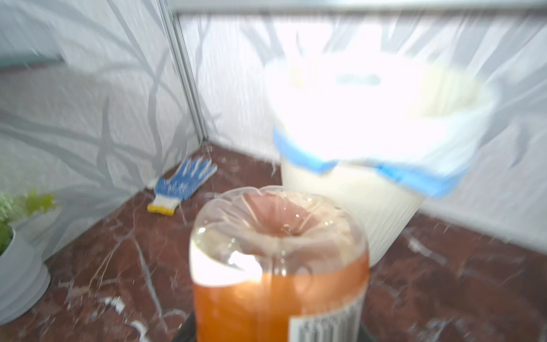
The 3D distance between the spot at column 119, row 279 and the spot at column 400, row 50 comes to 0.673 metres.
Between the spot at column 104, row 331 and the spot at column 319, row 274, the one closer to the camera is the spot at column 319, row 274.
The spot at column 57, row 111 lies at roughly 0.437 metres from the camera.
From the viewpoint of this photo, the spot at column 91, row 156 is 0.509 metres away.
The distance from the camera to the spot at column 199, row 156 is 0.672 metres.
